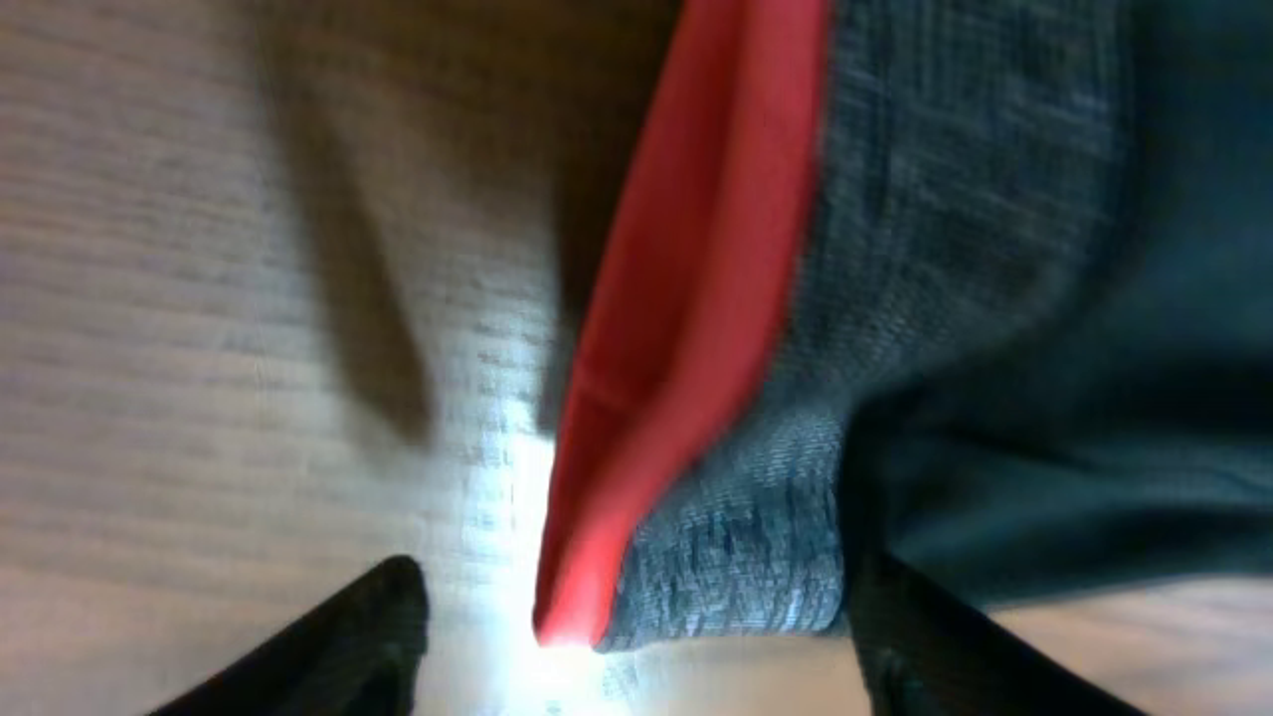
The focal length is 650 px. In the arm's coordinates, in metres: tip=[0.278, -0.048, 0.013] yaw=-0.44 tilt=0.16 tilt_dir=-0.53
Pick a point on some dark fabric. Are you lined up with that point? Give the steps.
Dark fabric: pixel (975, 150)
Spot straight below the gripper: (625, 533)
Offset right in the picture ≈ 0.055 m
Offset up in the picture ≈ 0.058 m
Picture right, in the arm's axes = (cos(yaw), sin(yaw)) = (cos(-0.44), sin(-0.44)) = (0.905, -0.426)
Picture up, in the arm's axes = (-sin(yaw), cos(yaw)) = (0.426, 0.905)
Move = offset right * picture right + offset up * picture up = 0.055 * (0.905, -0.426) + 0.058 * (0.426, 0.905) = (0.074, 0.029) m
Goal = tip + move = (0.278, -0.048) + (0.074, 0.029) = (0.352, -0.019) m
Distance to move = sqrt(0.074^2 + 0.029^2) = 0.079 m
Lined up (within 0.02 m)? 0.079 >= 0.02, so no
